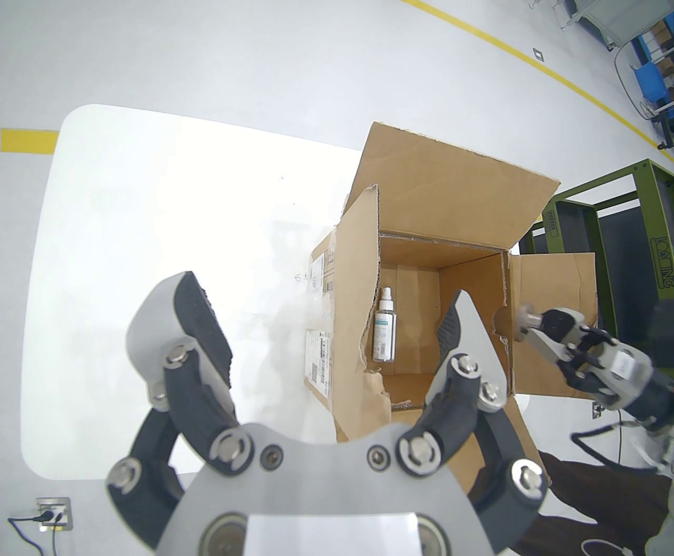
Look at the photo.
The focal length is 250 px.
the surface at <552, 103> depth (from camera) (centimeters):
194
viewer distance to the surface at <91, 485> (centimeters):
58
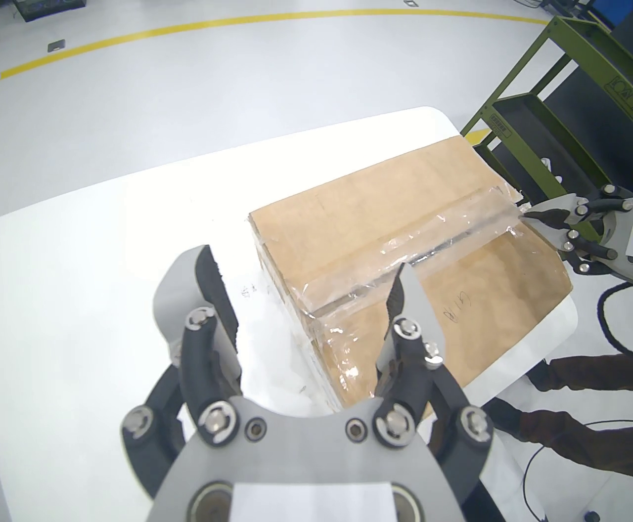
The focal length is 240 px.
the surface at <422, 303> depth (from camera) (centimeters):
10
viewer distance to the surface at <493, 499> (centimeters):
53
